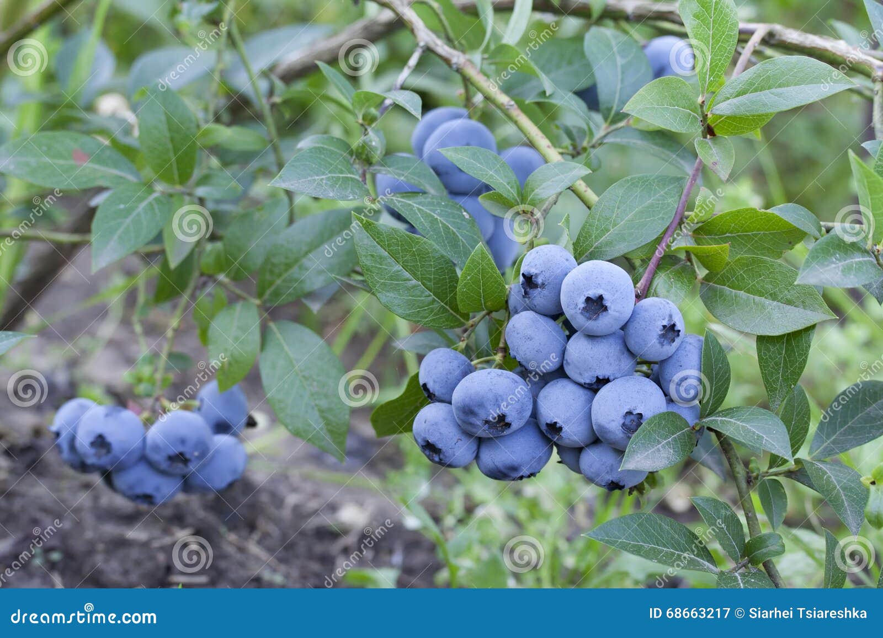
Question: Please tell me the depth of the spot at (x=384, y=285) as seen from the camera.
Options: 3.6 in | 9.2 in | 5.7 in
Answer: 9.2 in

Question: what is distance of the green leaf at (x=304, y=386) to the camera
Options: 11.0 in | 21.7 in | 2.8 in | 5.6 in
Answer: 11.0 in

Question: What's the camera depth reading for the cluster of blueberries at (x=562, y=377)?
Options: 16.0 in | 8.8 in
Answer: 8.8 in

